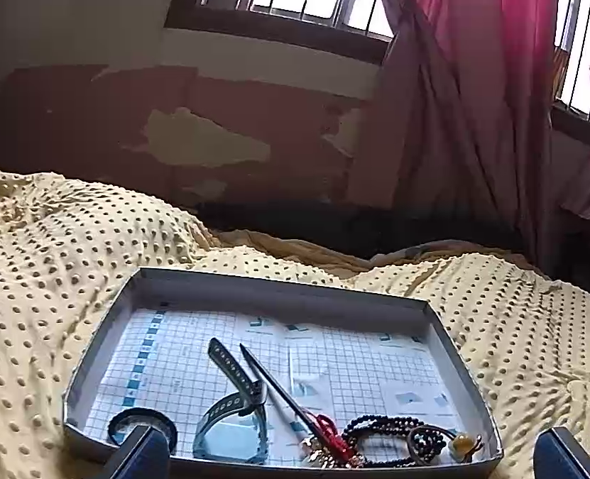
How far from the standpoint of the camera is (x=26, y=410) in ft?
0.91

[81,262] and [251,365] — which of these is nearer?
[251,365]

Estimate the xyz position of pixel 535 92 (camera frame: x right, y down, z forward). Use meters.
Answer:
(0.654, -0.441, 1.052)

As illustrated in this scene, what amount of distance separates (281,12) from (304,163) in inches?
19.57

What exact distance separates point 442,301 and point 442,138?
0.77 meters

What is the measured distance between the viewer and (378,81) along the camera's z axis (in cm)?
118.1

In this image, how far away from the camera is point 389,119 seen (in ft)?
3.88

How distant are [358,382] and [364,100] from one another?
0.99 metres

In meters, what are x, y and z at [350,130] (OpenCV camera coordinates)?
(0.153, -0.318, 1.240)

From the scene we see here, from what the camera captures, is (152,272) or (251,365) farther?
(152,272)

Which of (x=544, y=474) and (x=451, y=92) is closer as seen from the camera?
(x=544, y=474)

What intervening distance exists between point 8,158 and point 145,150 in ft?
1.62

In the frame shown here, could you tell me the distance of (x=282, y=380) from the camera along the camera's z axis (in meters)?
0.39

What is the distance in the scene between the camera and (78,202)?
1.984 feet

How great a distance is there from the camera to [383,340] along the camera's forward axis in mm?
472

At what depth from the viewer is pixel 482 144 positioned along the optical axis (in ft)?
3.79

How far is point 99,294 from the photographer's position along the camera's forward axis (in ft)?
1.52

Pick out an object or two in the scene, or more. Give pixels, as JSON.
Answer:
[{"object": "watch", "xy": [231, 416]}]
